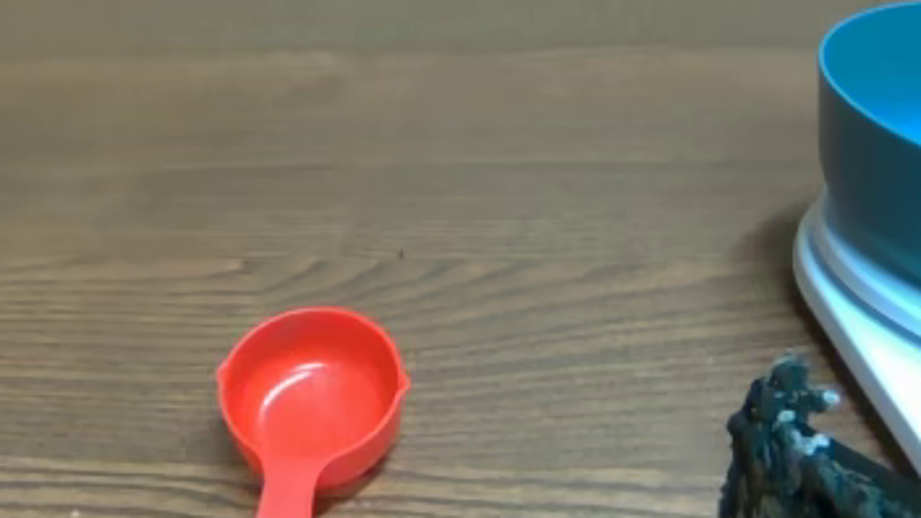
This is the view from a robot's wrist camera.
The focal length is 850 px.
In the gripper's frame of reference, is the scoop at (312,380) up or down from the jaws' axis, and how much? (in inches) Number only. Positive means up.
-5.7
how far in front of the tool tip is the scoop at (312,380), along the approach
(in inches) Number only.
6.9
